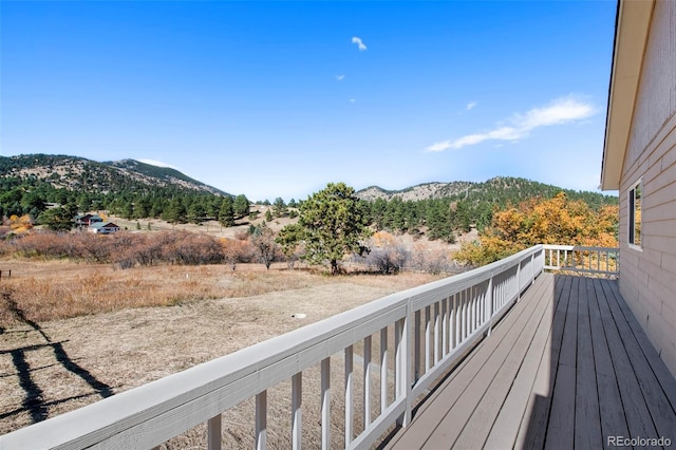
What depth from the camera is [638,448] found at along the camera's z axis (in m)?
2.01

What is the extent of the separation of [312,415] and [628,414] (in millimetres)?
3261

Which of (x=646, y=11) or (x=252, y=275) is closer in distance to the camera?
(x=646, y=11)

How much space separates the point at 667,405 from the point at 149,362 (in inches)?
278

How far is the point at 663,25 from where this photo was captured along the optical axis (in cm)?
343

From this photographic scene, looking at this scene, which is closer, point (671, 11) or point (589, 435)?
point (589, 435)

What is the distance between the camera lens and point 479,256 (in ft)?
69.7

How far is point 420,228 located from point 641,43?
158ft

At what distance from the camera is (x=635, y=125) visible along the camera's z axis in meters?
5.27

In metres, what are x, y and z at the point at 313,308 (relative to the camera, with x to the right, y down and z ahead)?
(-0.81, 2.73, 10.72)

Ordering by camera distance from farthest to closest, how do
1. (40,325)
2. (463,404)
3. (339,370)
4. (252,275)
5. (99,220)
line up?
(99,220) > (252,275) > (40,325) > (339,370) > (463,404)

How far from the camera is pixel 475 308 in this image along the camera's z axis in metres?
3.59

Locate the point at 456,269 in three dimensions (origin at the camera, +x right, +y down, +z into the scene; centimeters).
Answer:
(815, 308, 2262)

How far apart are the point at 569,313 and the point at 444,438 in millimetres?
4282

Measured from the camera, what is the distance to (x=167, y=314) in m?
9.62

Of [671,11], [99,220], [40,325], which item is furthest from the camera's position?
[99,220]

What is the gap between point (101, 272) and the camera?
17422 mm

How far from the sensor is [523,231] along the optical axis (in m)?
20.7

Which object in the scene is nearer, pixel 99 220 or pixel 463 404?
pixel 463 404

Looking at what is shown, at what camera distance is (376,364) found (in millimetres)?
6141

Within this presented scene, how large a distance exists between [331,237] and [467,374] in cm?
1604

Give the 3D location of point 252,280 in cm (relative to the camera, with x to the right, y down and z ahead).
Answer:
(-416, 271, 1612)

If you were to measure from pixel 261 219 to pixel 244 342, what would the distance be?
154ft
